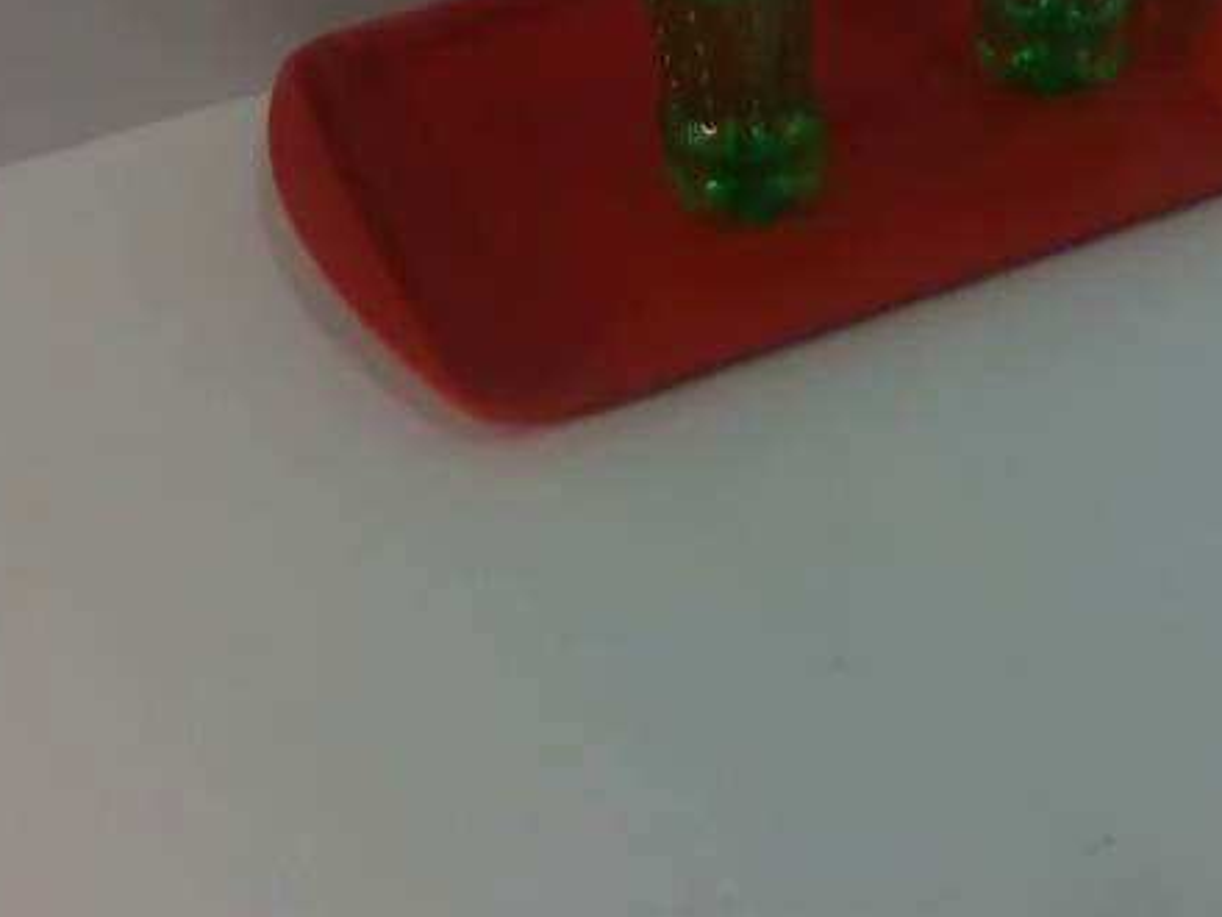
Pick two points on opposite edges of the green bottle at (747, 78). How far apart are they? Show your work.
Actual size ~ 5.2 cm
Edge pixels: (662, 86), (808, 73)
Apparent size = sqrt((808 - 662)**2 + (86 - 73)**2) = 147 px
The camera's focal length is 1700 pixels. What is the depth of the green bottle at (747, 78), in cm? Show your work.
Depth = focal length * actual size / apparent size = 1700 * 5.2 / 147 = 60.1 cm
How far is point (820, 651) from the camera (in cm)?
50.9
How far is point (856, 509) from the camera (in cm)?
54.5
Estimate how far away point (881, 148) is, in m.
0.661
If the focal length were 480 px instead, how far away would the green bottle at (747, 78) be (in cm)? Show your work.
Depth = focal length * actual size / apparent size = 480 * 5.2 / 147 = 17.0 cm
